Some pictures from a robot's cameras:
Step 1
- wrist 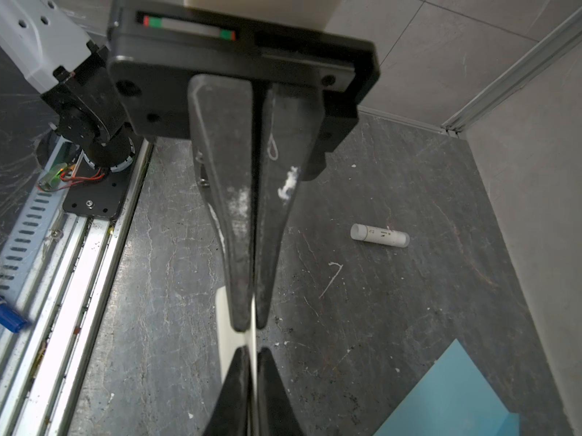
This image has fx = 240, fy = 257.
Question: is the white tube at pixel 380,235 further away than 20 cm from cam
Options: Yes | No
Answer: Yes

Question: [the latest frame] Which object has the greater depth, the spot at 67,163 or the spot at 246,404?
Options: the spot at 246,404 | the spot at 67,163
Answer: the spot at 67,163

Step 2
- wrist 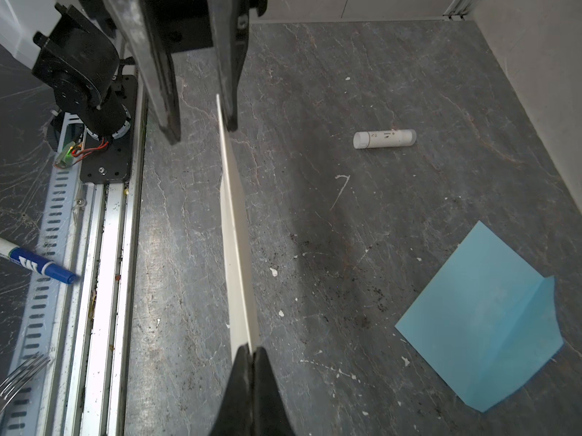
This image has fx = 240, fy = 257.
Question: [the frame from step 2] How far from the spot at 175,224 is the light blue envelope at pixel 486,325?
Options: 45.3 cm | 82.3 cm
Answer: 45.3 cm

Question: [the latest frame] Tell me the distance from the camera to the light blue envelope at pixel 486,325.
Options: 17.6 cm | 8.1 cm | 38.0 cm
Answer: 38.0 cm

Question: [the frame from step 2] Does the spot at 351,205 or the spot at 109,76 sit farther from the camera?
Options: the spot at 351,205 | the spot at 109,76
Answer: the spot at 351,205

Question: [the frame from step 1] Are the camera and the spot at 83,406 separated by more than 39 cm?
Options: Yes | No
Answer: No

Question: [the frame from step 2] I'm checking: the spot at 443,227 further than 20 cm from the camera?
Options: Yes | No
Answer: Yes

